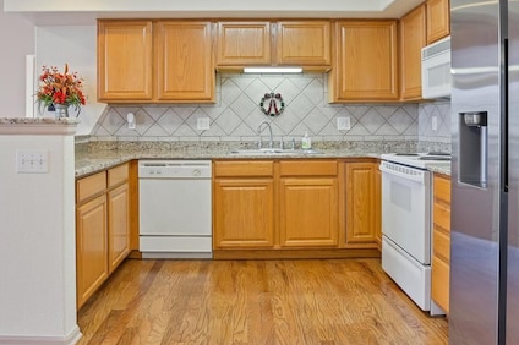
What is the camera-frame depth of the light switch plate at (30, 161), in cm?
201.6
